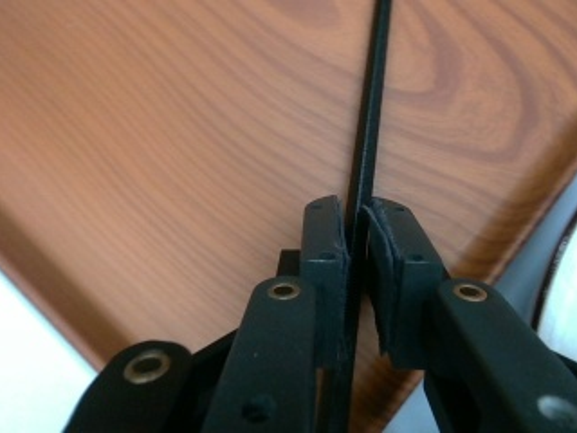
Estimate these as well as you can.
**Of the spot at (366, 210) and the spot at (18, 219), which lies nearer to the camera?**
It looks like the spot at (366, 210) is nearer.

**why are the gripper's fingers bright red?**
They aren't red, they're black.

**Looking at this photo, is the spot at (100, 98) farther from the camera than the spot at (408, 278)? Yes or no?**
Yes

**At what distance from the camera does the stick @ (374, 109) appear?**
0.120 m from the camera.

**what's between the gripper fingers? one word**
Stick

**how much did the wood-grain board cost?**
Can't tell the price from a photo.

